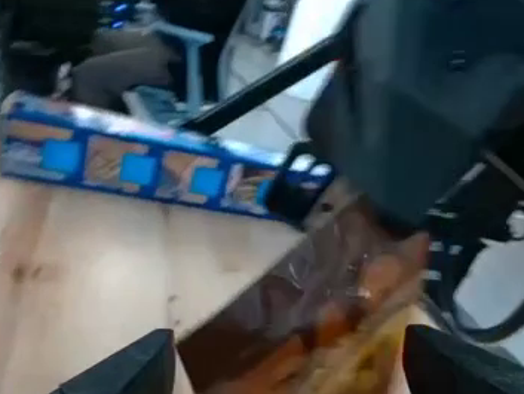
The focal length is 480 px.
What lateral and vertical jog brings the TCP onto the line toward the packet @ <328, 347>? Give it in mm. Reply in plain English.
Correction is 11 mm to the right and 3 mm down.
The packet @ <328, 347> — depth? Give it in mm. Reply in plain English.
Estimated at 115 mm.
